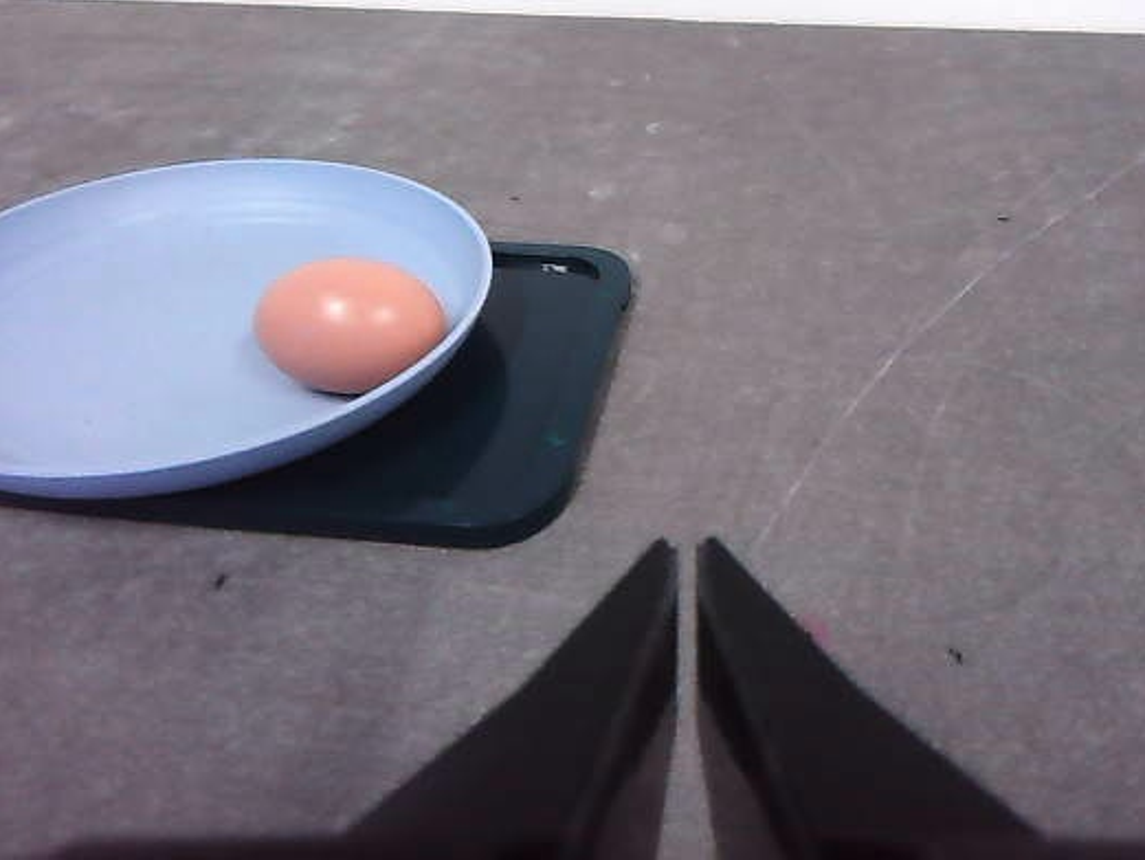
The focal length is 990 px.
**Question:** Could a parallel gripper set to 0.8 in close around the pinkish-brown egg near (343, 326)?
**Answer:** no

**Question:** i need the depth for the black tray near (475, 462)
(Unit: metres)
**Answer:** about 0.304 m

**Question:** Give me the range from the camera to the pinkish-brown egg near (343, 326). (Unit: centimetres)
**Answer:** about 30.3 cm

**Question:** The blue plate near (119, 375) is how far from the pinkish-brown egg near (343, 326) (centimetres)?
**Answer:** about 9.0 cm

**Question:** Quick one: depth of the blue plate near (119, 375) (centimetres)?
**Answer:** about 33.2 cm

